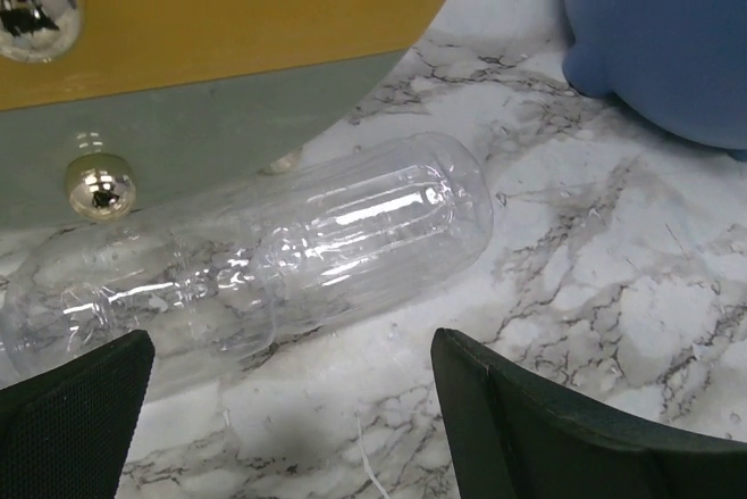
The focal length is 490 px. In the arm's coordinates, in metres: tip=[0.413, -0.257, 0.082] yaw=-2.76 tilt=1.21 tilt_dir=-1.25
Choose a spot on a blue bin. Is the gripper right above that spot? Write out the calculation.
Blue bin: pixel (689, 57)
Going straight down, the gripper lands at: (267, 373)
Error right in the image ≈ 0.199 m
Error up in the image ≈ 0.151 m
Image right, in the arm's axes = (cos(yaw), sin(yaw)) = (cos(-2.76), sin(-2.76)) = (-0.928, -0.372)
Image up, in the arm's axes = (-sin(yaw), cos(yaw)) = (0.372, -0.928)
Move = error right * image right + error up * image up = 0.199 * (-0.928, -0.372) + 0.151 * (0.372, -0.928) = (-0.129, -0.214) m
Goal = tip + move = (0.413, -0.257) + (-0.129, -0.214) = (0.284, -0.471) m
Distance to move = sqrt((-0.129)^2 + (-0.214)^2) = 0.250 m
Lined up (within 0.02 m)? 0.250 >= 0.02, so no
